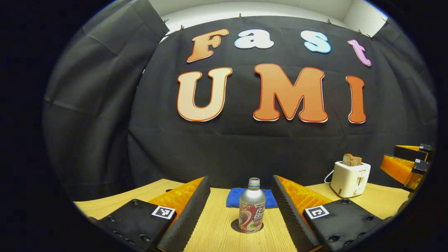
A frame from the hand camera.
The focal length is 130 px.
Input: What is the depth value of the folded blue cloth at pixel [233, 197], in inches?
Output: 16.3 in
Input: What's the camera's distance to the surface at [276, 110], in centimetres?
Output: 52.4 cm
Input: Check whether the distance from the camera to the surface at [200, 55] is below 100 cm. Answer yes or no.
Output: Yes
